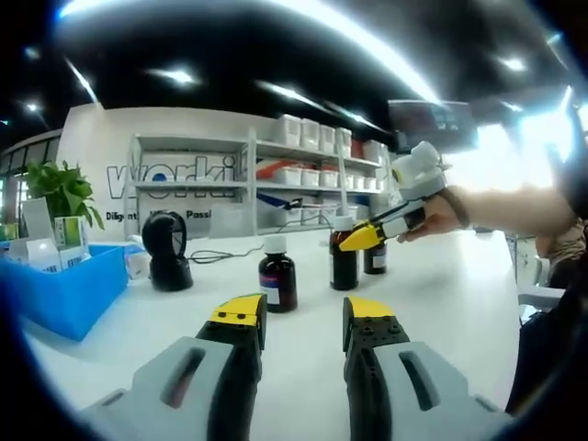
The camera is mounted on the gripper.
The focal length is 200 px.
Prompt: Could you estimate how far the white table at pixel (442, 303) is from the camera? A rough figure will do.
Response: 0.20 metres

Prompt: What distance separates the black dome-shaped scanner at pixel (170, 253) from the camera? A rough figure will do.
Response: 0.25 metres

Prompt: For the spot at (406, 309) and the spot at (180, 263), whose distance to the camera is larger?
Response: The spot at (180, 263)

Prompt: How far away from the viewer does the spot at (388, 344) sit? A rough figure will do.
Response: 0.06 metres

